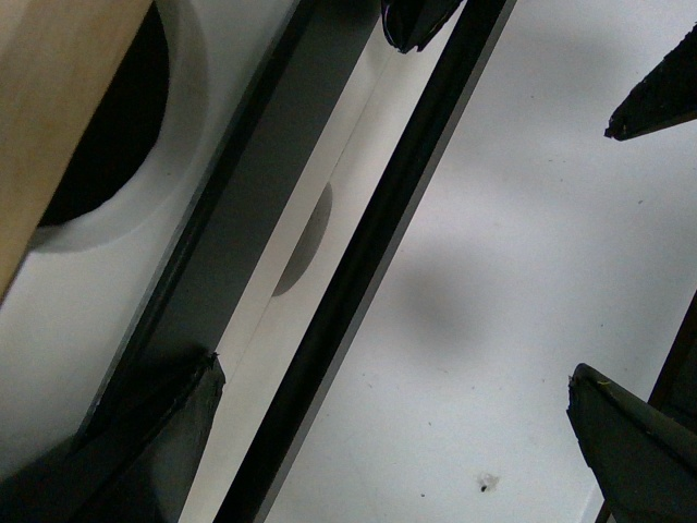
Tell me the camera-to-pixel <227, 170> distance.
around 7.8cm

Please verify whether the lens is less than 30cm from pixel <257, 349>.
yes

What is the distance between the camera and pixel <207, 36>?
around 6.7cm

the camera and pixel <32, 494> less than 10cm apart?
yes

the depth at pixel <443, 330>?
around 24.7cm

